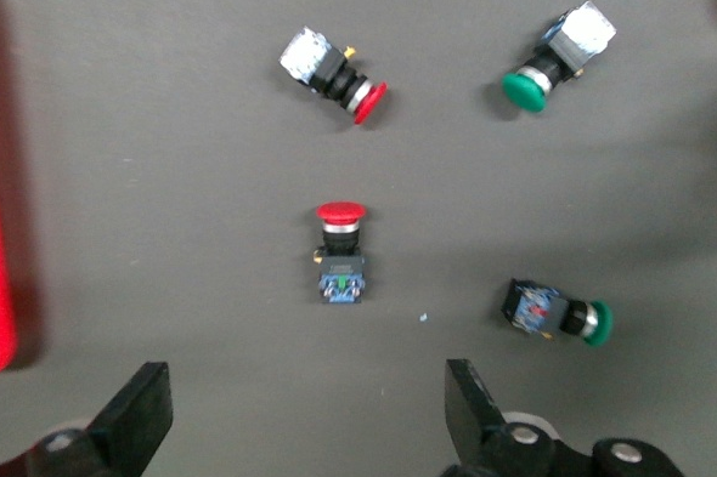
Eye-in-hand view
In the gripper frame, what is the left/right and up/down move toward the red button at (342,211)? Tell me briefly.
Correction is 12 mm to the right and 45 mm up.

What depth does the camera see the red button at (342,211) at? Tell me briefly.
The camera is 372 mm from the red button at (342,211).

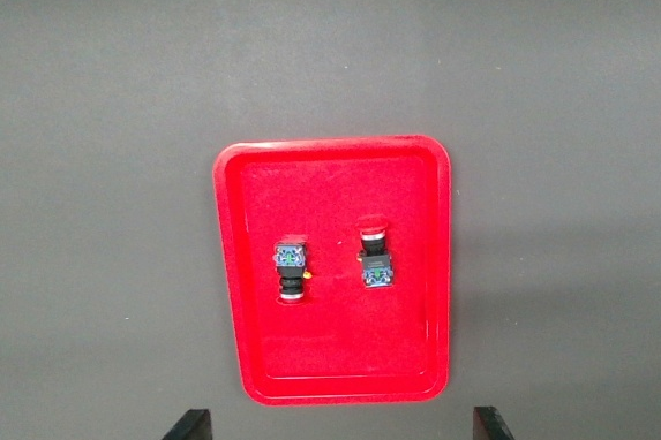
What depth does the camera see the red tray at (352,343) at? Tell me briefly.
The camera is 585 mm from the red tray at (352,343).

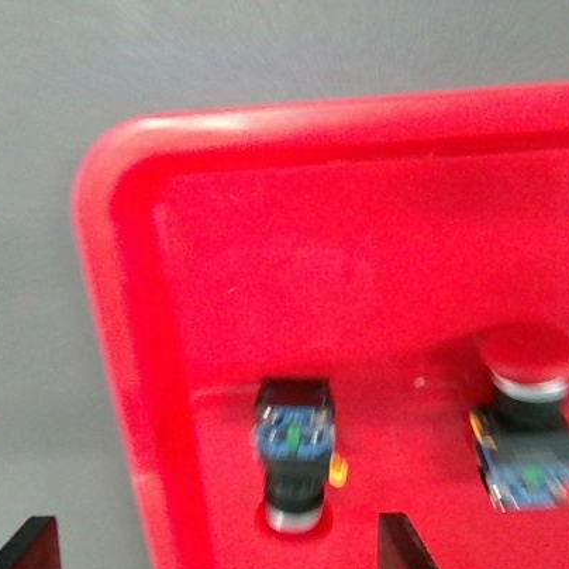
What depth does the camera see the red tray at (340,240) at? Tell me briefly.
The camera is 222 mm from the red tray at (340,240).

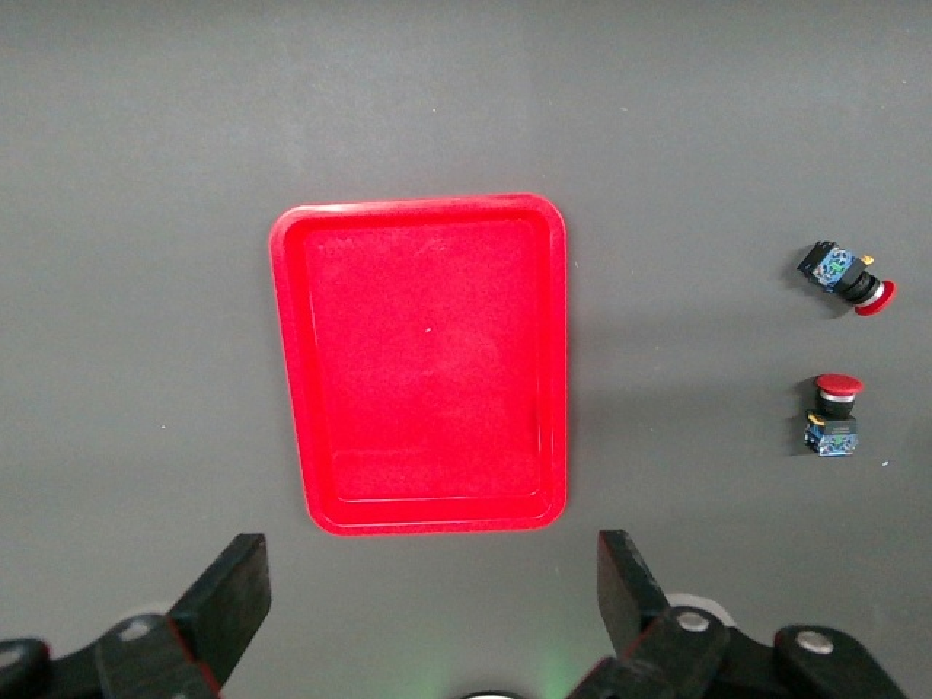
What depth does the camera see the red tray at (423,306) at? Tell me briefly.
The camera is 542 mm from the red tray at (423,306).

